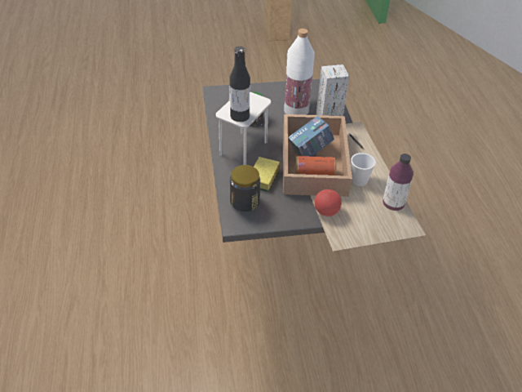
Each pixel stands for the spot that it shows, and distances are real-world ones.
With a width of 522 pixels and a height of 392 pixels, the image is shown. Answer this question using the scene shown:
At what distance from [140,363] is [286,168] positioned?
115.1 centimetres

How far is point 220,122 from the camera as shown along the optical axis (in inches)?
71.10

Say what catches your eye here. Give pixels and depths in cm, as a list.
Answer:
- cup [361,168]: 175.1 cm
- can [316,166]: 178.4 cm

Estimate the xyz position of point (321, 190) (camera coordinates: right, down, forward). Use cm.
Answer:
(18.3, -1.6, 176.6)

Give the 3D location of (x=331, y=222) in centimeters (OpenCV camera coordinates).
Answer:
(20.5, 7.7, 170.5)

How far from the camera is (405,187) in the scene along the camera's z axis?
167.8 centimetres

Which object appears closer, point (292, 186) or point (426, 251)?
point (292, 186)

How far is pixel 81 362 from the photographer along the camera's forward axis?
239.5 centimetres

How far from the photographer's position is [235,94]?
66.64 inches

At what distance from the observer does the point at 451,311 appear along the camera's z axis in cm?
261.0

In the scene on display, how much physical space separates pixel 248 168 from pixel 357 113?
2.070 m

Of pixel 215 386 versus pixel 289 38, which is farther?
pixel 289 38

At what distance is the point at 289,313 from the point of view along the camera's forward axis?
258.4 cm

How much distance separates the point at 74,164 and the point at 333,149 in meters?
1.814

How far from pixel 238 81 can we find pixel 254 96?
19.9 centimetres

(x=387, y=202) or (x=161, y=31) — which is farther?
(x=161, y=31)

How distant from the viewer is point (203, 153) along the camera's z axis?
3319 millimetres

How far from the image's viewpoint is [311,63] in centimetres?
191.8
